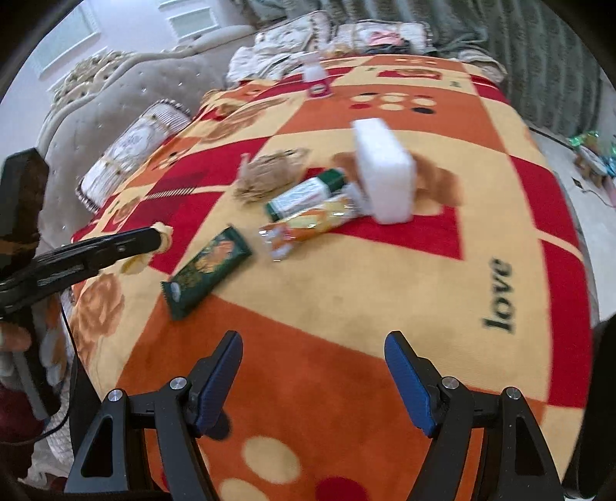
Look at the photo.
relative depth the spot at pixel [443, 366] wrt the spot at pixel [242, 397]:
-2.2 cm.
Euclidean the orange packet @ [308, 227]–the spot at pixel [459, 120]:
29.5 cm.
